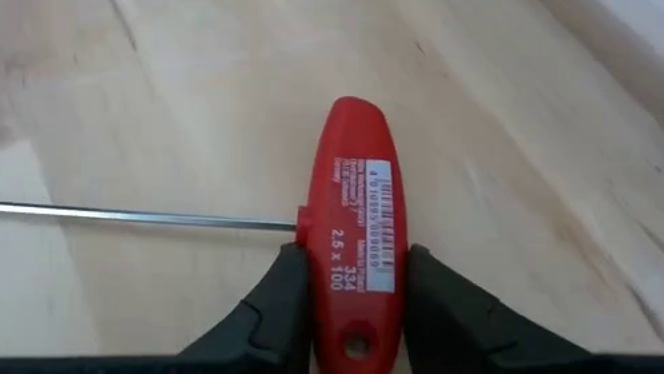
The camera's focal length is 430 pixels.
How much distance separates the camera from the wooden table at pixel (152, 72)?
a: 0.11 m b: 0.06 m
a
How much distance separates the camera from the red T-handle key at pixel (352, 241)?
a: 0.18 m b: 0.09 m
b
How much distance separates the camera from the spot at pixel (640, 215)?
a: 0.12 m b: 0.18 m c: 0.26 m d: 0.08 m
a
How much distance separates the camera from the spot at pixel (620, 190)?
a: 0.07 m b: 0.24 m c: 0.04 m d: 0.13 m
d
